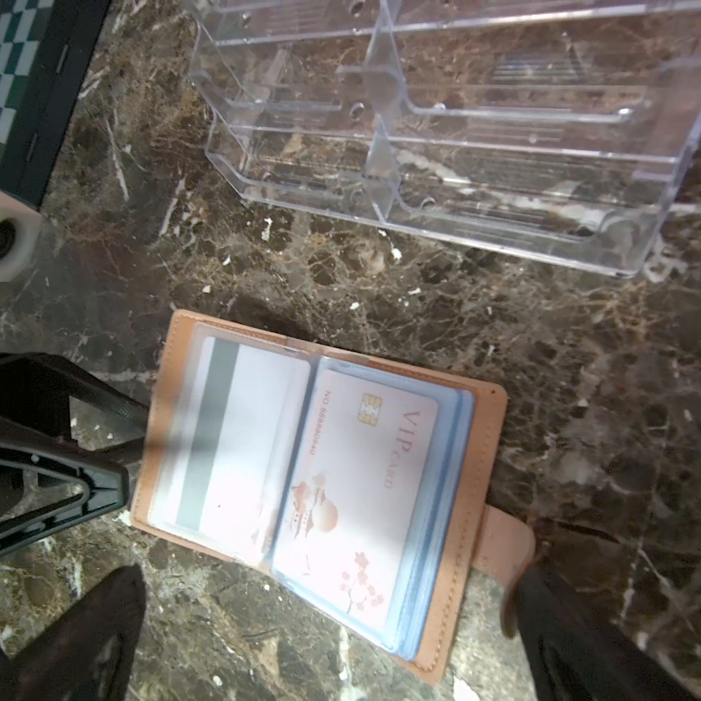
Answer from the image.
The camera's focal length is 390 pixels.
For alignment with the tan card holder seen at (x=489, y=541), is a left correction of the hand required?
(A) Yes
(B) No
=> (B) No
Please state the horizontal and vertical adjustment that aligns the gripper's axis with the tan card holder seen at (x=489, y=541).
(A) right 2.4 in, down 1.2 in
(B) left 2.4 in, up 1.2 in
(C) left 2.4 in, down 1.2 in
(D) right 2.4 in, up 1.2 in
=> (A) right 2.4 in, down 1.2 in
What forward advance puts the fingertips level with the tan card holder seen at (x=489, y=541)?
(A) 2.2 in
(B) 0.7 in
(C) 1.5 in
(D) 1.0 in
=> (C) 1.5 in
